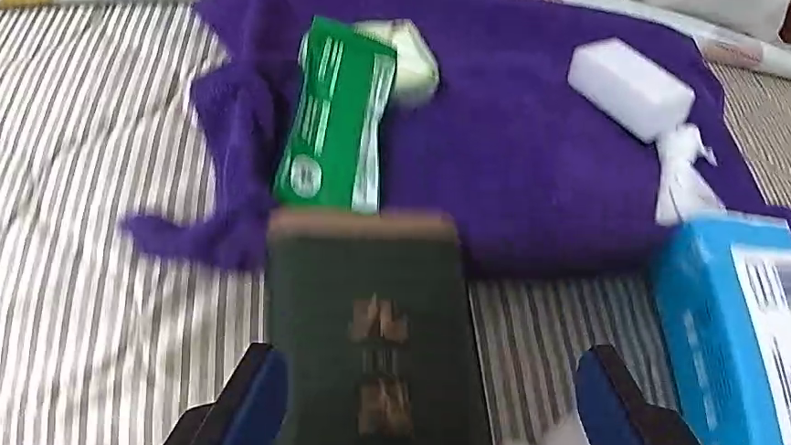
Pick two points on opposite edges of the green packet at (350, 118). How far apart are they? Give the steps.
True size ≈ 4.7 cm
Edges: (295, 111), (381, 122)
Size in pixels = √((381 - 295)² + (122 - 111)²) = 87 px
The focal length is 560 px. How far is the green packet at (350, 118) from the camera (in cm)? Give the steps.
Distance = focal length · true size / size in pixels = 560 · 4.7 / 87 = 30.3 cm
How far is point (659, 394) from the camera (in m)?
0.28
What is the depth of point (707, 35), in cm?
46.2
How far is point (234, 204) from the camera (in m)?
0.23
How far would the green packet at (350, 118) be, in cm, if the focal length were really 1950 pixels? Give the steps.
Distance = focal length · true size / size in pixels = 1950 · 4.7 / 87 = 105.3 cm
